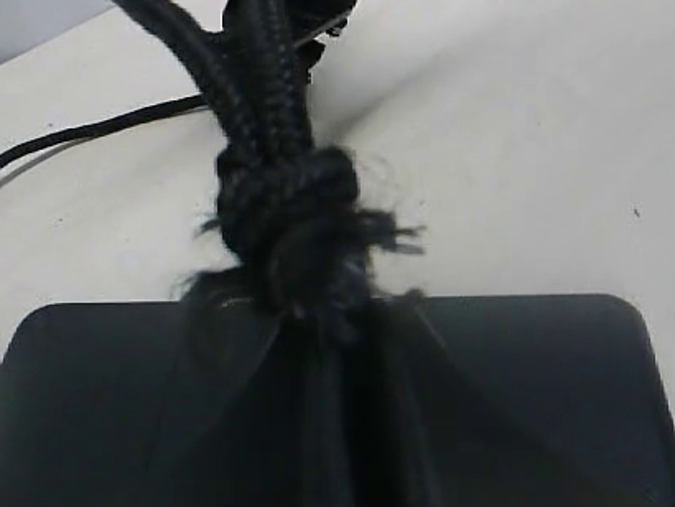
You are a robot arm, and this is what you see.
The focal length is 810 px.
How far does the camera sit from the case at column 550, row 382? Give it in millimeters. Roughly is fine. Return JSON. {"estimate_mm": 248}
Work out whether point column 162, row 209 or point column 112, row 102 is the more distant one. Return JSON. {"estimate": "point column 112, row 102"}
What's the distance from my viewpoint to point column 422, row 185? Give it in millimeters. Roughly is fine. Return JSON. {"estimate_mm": 420}
